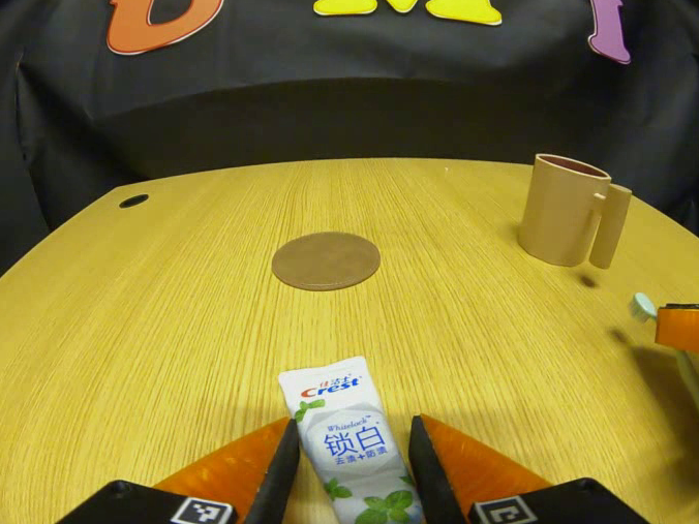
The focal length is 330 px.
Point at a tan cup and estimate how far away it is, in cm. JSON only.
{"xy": [575, 213], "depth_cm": 22.5}
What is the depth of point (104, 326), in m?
0.21
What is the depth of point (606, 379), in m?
0.17
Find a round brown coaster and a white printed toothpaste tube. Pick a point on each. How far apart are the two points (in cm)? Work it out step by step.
Round brown coaster: pixel (323, 262), depth ≈ 28.1 cm
White printed toothpaste tube: pixel (368, 504), depth ≈ 10.8 cm
Offset across the image ≈ 13.2 cm
Depth offset = 28.1 - 10.8 = 17.3 cm
Distance = sqrt(offset across the image^2 + depth offset^2) = sqrt(13.2^2 + 17.3^2) = 21.8 cm
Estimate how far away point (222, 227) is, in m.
0.35
